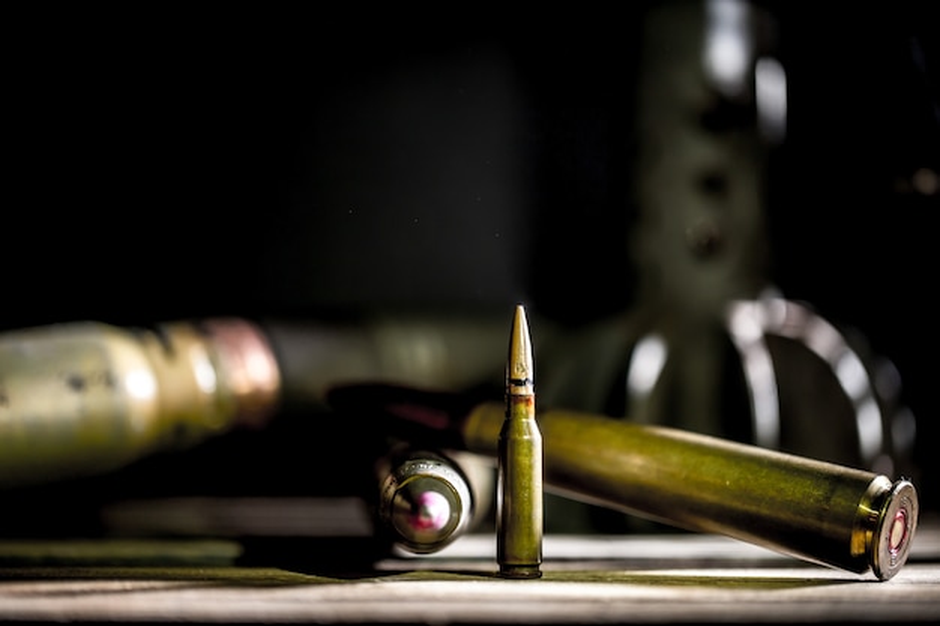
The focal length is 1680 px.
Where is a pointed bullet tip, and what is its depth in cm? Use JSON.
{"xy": [520, 352], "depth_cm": 36.3}
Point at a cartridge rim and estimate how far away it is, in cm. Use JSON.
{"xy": [895, 530], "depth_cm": 35.3}
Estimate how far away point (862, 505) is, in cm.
34.5
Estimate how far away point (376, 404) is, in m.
0.423
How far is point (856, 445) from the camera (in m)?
0.482
